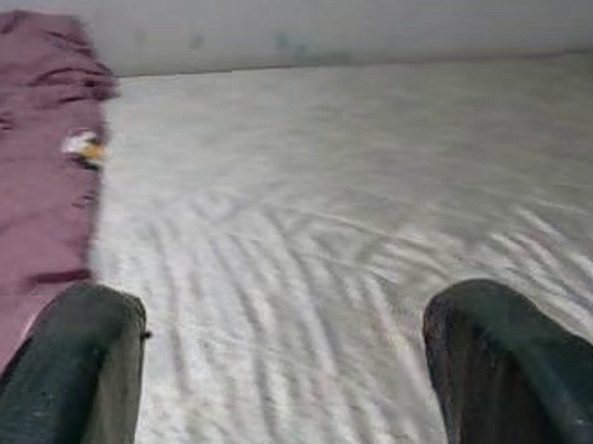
The spot at (26, 87) or the spot at (156, 311), farther from camera?
spot at (26, 87)
How do the spot at (191, 327) and the spot at (83, 63) compare, which is closer to the camera?
spot at (191, 327)
What distance separates the spot at (381, 189) from the spot at (26, 87)? [meters] Just the number.
0.656
Depth comparison between the spot at (267, 346) and the spot at (51, 125): which is farther?
spot at (51, 125)
Distance of the spot at (381, 189) from the lens? [meters] Just the number.
0.976
Could you work out the distance between the spot at (267, 346) and the spot at (156, 311)? [meters] Just the number.
0.126
